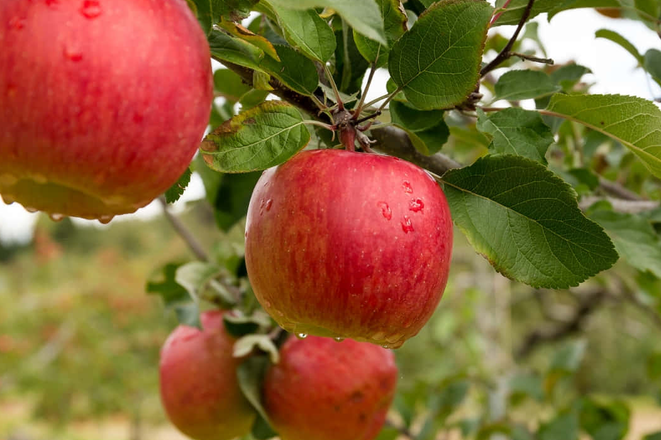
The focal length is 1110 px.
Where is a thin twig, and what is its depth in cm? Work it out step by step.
Position in the image: (183, 232)
Edges: (158, 198), (207, 261)
Span in pixels = √((207 - 158)² + (261 - 198)²) = 80 px
Real span ≈ 4.2 cm
Distance from the camera = focal length · real span / span in pixels = 1110 · 4.2 / 80 = 58.3 cm
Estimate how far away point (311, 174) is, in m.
0.36
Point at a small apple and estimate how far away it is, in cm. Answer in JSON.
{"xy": [73, 86], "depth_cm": 31.1}
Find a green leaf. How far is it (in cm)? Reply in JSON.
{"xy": [636, 134], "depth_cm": 37.2}
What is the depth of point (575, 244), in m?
0.38
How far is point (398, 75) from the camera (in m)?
0.37
